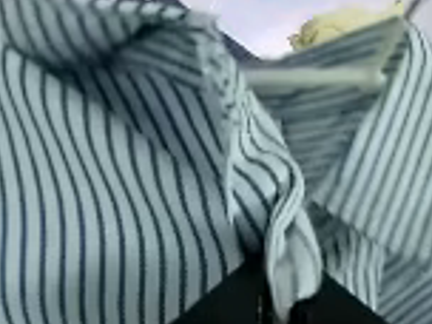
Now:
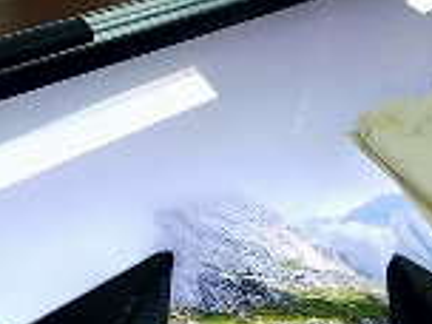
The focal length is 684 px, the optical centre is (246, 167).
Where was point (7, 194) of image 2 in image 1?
out of view
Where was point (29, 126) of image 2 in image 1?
out of view
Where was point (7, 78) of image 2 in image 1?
out of view
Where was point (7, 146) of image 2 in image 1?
out of view
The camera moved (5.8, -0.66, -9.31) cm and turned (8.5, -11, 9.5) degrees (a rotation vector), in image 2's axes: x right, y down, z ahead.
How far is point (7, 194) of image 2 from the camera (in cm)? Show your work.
Match in image 1: out of view, so can't triangulate
Estimated depth: about 76.3 cm
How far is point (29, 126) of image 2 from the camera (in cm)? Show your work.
Match in image 1: out of view, so can't triangulate
Estimated depth: about 83.5 cm
